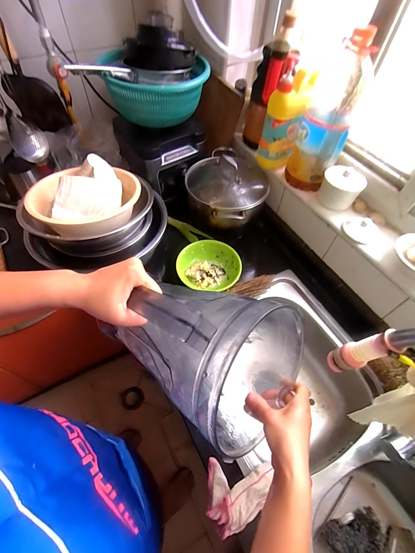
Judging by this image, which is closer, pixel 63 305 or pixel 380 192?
pixel 63 305

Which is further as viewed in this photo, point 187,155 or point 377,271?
point 187,155

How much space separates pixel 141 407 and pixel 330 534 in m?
0.932

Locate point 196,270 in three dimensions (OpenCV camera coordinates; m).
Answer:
(-0.031, -0.017, 0.717)

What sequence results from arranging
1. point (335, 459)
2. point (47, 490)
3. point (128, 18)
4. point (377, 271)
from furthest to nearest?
point (128, 18) > point (377, 271) > point (335, 459) > point (47, 490)

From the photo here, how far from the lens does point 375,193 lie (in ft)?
2.104

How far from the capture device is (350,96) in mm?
540

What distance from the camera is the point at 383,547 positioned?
1.768 ft

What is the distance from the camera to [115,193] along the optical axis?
0.611 meters

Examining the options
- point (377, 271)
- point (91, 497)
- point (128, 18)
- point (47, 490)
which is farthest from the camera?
point (128, 18)

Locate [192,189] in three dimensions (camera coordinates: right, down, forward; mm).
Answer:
(-43, -239, 736)

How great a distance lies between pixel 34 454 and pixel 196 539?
3.518 feet

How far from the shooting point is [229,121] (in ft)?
2.711

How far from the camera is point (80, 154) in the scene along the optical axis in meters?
0.803

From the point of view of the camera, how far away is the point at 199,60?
2.268ft

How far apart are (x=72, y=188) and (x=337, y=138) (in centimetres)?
60.7

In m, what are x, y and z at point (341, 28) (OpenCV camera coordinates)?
(0.342, -0.635, 0.689)

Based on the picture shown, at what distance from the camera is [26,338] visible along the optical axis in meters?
0.874

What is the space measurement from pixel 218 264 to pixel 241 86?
50.9 cm

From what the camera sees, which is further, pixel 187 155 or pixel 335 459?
pixel 187 155

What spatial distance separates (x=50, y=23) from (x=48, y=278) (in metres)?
0.999

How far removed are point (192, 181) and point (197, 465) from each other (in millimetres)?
1095

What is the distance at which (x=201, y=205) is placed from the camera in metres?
0.726
